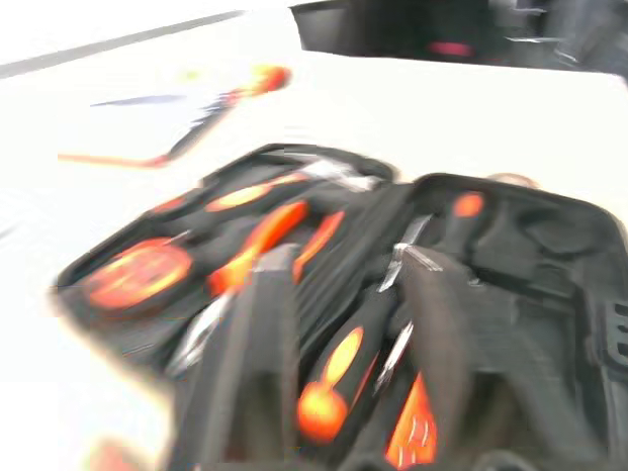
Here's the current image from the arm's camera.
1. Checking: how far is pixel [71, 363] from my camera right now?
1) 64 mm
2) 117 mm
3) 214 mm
3
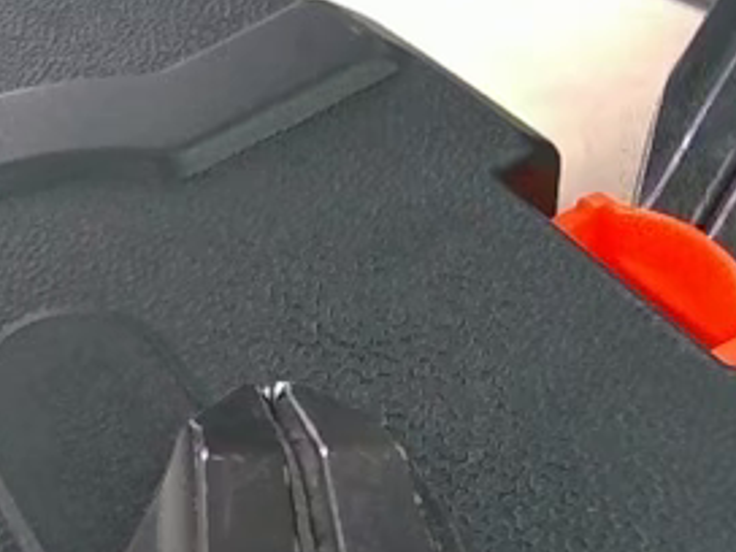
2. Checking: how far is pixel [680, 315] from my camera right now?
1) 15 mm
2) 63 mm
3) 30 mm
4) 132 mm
4
